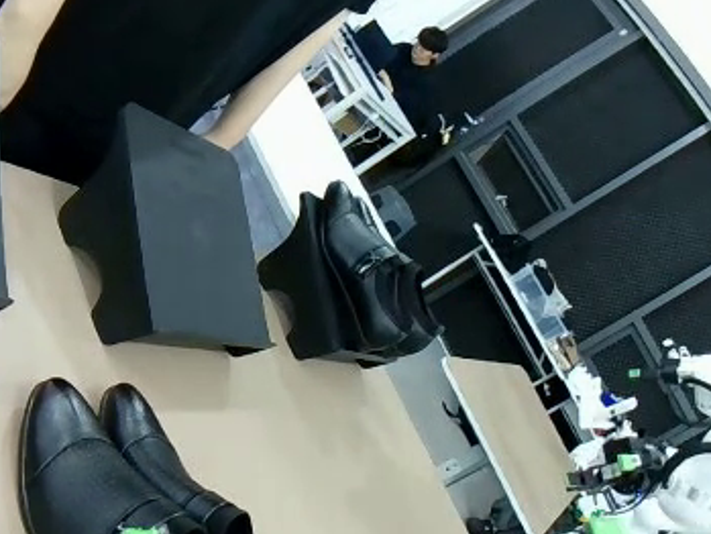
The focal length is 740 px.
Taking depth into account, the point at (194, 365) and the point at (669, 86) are 4.4 meters apart.
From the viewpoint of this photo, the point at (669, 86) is 4.4 meters away.
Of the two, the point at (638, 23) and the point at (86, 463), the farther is the point at (638, 23).
